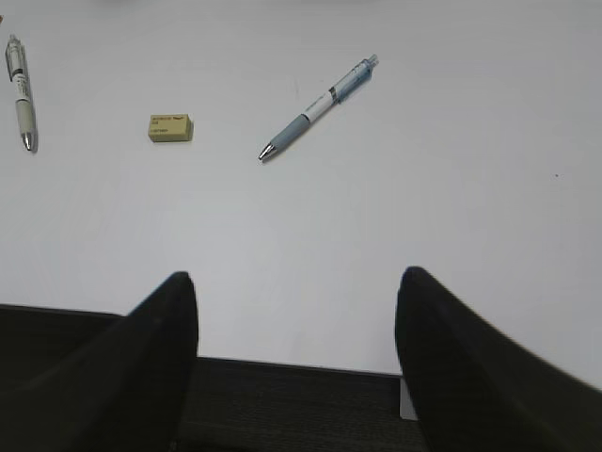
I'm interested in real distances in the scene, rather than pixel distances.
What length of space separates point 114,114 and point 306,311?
245 mm

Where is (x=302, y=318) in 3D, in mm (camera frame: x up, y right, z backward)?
(-76, 0, -319)

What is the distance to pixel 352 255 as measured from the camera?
337 millimetres

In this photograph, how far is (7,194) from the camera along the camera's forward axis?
37.8 cm

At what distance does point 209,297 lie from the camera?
330 millimetres

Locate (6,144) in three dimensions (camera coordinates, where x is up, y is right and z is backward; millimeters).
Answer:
(56, -255, -400)

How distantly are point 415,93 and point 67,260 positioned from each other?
12.25 inches

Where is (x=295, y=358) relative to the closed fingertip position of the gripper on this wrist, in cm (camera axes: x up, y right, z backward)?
(-7.4, -0.4, -18.7)

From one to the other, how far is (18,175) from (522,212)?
40.2cm

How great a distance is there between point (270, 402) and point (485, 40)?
2.804 ft

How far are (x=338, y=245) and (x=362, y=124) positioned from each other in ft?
0.365

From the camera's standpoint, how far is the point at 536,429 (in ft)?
0.190

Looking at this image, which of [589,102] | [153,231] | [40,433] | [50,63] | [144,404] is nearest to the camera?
[40,433]

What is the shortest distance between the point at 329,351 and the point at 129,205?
193mm

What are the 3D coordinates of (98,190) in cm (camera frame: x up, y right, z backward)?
(1.5, -16.5, -37.5)

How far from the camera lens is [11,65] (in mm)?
430

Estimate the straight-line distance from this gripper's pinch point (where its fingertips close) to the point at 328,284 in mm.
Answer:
211

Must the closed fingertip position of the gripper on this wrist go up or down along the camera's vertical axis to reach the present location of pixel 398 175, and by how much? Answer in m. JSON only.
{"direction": "up", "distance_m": 0.052}

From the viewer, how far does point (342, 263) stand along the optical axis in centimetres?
33.5

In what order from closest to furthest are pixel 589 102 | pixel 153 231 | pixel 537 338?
1. pixel 537 338
2. pixel 153 231
3. pixel 589 102

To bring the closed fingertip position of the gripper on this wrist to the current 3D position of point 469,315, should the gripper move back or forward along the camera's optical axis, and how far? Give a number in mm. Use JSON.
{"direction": "back", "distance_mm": 28}

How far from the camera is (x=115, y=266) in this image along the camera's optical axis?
1.133ft

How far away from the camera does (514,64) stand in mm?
408

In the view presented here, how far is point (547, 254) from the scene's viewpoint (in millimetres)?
330

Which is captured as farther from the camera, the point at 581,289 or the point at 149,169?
the point at 149,169

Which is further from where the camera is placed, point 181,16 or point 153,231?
point 181,16

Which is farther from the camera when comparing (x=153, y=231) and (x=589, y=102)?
(x=589, y=102)
